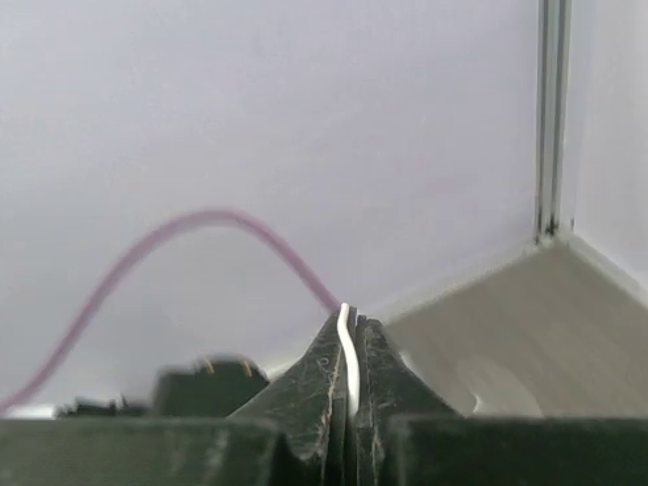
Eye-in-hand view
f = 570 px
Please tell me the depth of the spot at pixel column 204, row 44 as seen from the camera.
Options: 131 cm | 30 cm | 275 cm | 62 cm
62 cm
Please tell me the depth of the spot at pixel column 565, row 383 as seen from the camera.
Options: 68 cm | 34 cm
68 cm
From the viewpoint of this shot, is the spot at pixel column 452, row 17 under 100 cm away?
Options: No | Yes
Yes
